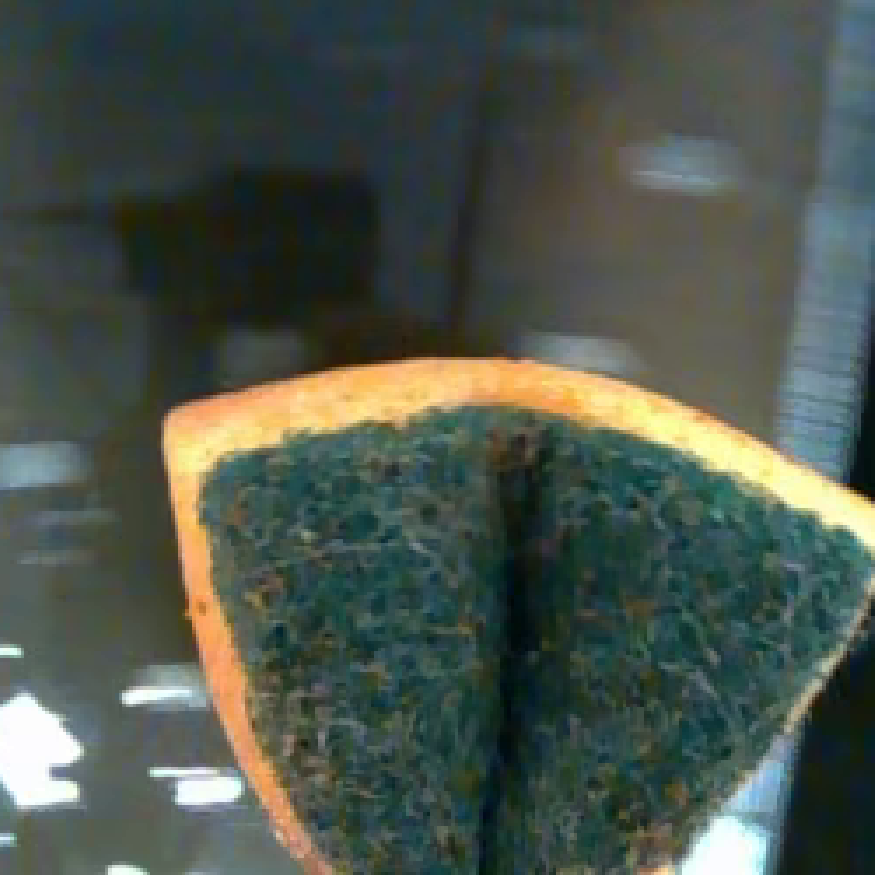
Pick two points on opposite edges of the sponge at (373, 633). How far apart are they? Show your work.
Actual span ~ 4.6 cm
Edge pixels: (175, 500), (687, 843)
Span in pixels = sqrt((687 - 175)**2 + (843 - 500)**2) = 616 px
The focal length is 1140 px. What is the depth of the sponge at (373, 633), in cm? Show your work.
Depth = focal length * actual span / span in pixels = 1140 * 4.6 / 616 = 8.5 cm
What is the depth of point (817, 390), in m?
0.155
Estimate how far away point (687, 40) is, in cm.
14.2
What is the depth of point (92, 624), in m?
0.144
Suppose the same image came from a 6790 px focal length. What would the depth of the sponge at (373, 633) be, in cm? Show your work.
Depth = focal length * actual span / span in pixels = 6790 * 4.6 / 616 = 50.7 cm
